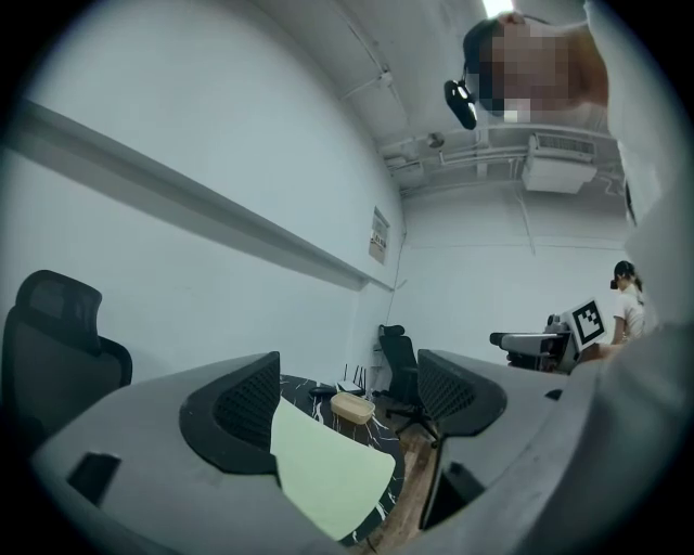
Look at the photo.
nearest pick (the spot at [348, 307], the spot at [243, 194]):
spot at [243, 194]
nearest pick (the spot at [225, 215], the spot at [251, 398]):
spot at [251, 398]
nearest pick (the spot at [371, 338], the spot at [238, 314]):
spot at [238, 314]
distance from camera to the spot at [306, 188] (millimetres):
891
3D dist the spot at [251, 398] to the spot at [348, 307] (millimetres):
1509
